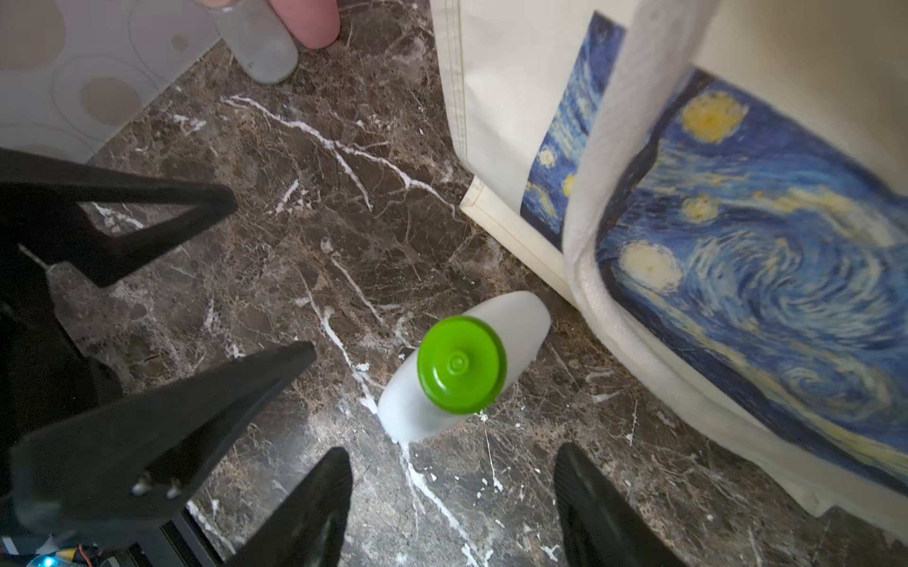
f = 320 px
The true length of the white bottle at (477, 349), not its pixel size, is 3.4 inches.
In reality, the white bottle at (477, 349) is 1.0 inches wide.
